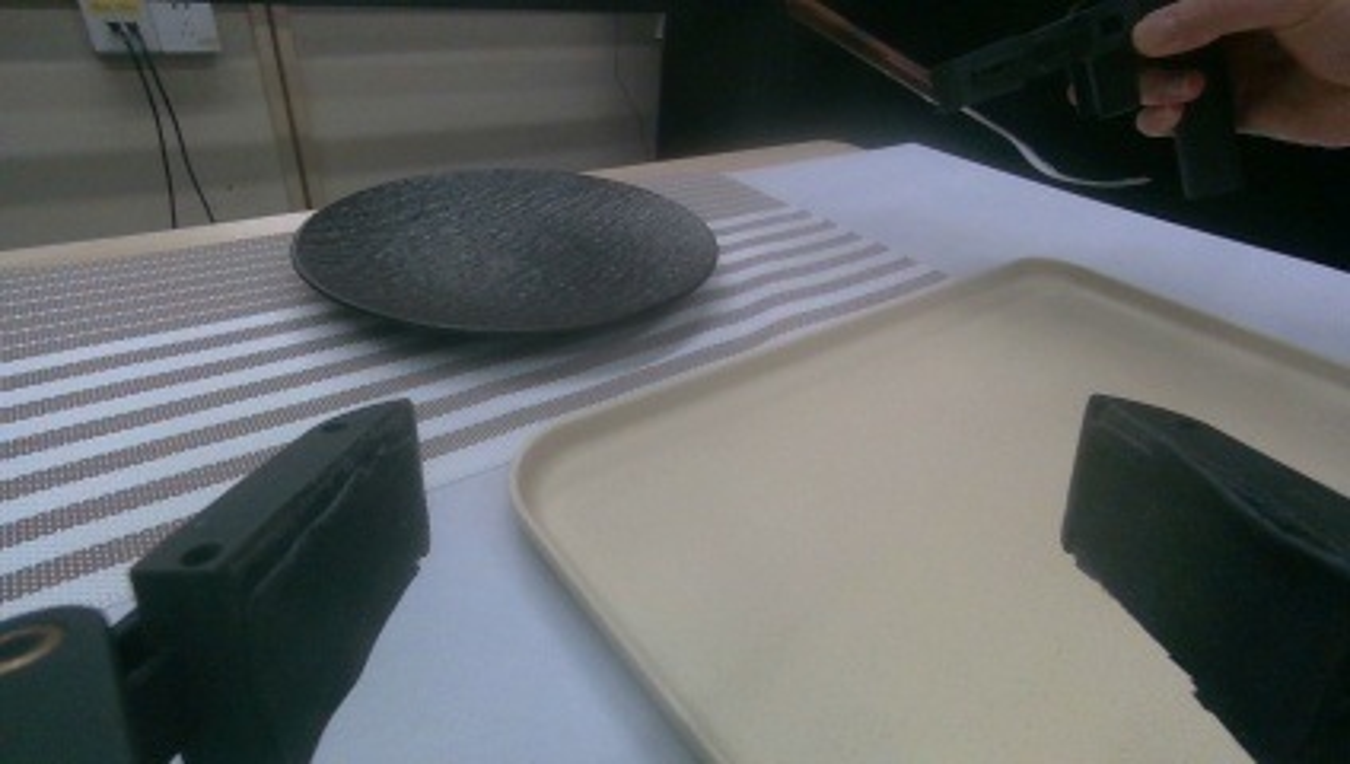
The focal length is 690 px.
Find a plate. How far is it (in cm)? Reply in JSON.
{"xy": [469, 249], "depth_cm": 37.1}
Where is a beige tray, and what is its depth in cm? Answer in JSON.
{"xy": [794, 517], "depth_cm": 23.1}
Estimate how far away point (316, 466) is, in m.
0.071
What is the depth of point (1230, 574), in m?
0.068
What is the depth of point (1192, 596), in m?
0.073
